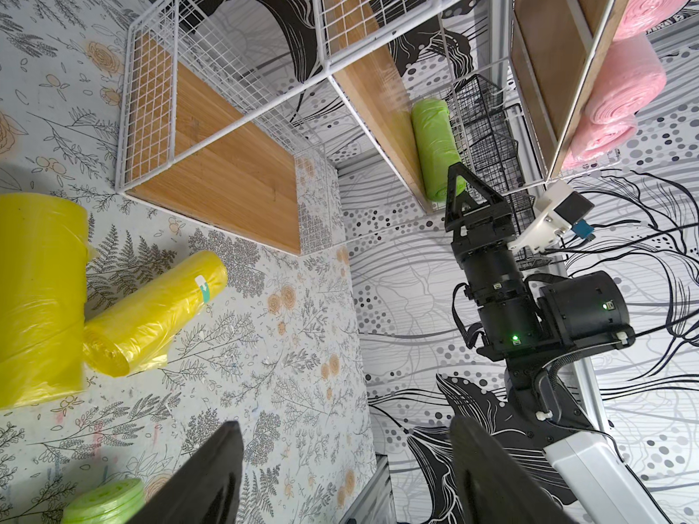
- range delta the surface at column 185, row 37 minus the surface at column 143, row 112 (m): 0.112
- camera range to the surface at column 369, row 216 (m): 0.835
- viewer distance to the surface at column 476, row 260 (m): 0.338
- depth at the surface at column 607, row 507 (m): 0.293
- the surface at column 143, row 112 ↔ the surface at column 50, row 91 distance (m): 0.068
